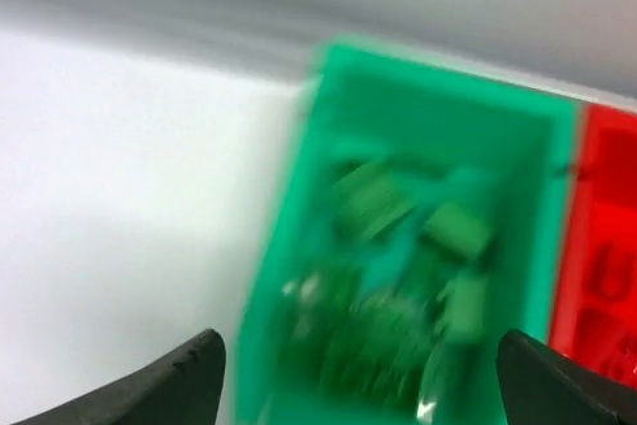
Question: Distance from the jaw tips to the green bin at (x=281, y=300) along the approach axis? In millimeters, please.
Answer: 55 millimeters

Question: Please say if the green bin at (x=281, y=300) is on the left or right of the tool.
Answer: left

